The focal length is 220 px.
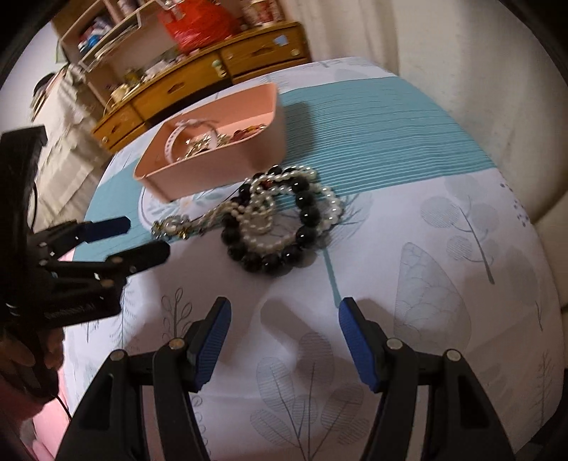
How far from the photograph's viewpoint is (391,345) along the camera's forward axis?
0.072m

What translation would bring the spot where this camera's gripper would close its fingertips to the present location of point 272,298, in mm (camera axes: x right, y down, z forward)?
(-9, 1, 17)

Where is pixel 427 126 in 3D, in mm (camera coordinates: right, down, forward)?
(163, -133, 180)

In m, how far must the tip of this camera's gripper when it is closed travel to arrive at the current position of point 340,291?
0.036

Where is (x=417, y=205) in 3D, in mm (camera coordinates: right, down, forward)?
(104, -31, 147)

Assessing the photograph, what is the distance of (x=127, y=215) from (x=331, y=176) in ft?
0.902

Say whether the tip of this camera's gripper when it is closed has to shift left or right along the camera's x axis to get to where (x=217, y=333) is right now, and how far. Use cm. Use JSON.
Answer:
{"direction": "left", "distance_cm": 3.3}

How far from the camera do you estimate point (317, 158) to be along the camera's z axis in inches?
7.62

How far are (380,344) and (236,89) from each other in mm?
461

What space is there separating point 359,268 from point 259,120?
0.738ft

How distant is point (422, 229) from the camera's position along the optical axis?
0.137 meters

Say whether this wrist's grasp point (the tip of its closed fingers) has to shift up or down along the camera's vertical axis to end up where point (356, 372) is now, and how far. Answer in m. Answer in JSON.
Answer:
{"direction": "down", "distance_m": 0.042}

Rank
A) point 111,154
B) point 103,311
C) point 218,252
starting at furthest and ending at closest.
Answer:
point 111,154
point 218,252
point 103,311

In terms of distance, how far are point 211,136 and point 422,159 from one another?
0.759 ft

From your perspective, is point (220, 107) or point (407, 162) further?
point (220, 107)

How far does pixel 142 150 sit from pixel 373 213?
0.439 m

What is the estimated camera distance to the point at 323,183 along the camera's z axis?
0.586ft

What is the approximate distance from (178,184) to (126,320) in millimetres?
155

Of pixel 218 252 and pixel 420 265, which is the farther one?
pixel 218 252

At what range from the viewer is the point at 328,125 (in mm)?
214

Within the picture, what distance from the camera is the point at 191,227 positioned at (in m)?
0.194

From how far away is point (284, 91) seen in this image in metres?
0.283

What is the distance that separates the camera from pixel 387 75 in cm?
25.1

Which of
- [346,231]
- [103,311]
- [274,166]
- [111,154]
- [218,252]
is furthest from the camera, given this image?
[111,154]

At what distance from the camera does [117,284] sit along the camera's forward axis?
9.3 cm

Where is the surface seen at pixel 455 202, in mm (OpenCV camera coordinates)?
(142, -34, 137)

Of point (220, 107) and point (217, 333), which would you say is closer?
point (217, 333)
